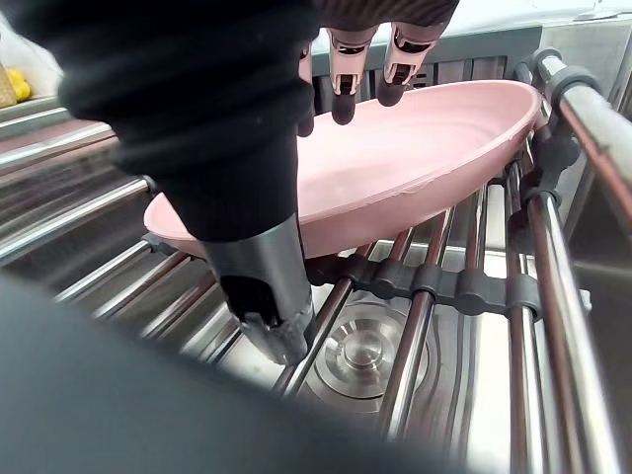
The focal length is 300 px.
Query: For this image, is the camera closer to pixel <259, 183> or not, when compared with the metal rack at pixel <434, 286>?
Result: yes
Query: For this image, is the camera closer to pixel <319, 161> or not, when compared with pixel <140, 144>?
Result: no
Query: For this image, is the camera closer to pixel <487, 300> or not, when compared with pixel <532, 368>?
Result: no
Query: What depth does the camera see pixel <270, 338> at? Round it.
Result: 8 cm
Query: the depth at pixel <289, 360>? Round it.
Result: 8 cm
